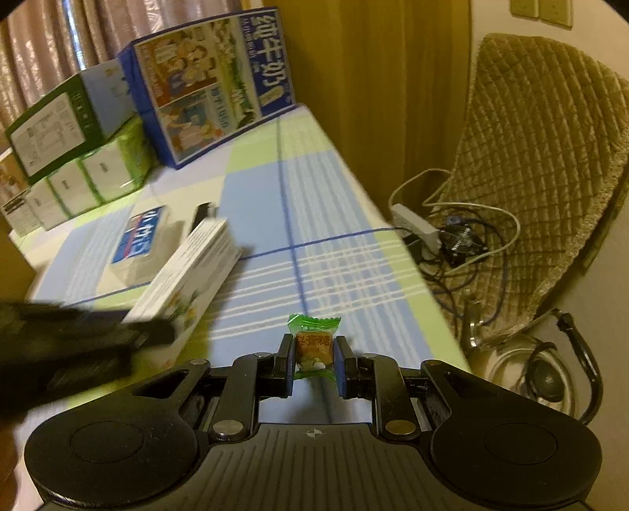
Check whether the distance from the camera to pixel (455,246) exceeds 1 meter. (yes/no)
No.

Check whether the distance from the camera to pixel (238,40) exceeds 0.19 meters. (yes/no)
Yes.

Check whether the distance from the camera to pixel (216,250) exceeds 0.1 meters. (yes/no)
Yes.

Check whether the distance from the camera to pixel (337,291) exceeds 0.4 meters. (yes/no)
No.

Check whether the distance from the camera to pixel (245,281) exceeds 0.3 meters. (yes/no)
No.

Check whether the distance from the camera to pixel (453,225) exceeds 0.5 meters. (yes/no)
Yes.

